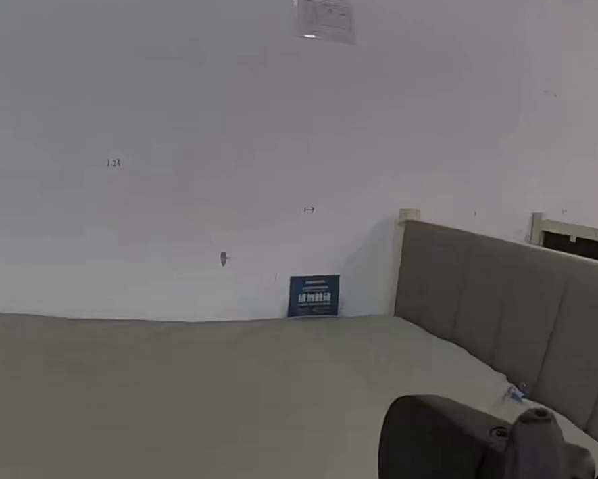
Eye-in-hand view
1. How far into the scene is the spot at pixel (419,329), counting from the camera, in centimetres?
111.5 cm.
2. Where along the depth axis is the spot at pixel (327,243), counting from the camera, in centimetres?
It's roughly 127.2 cm from the lens.
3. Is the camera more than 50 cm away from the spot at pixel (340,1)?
yes
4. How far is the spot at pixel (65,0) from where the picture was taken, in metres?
Estimated at 0.855 m.
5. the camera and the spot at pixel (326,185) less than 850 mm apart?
no
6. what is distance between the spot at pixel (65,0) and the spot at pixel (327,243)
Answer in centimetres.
I get 114.3 cm.
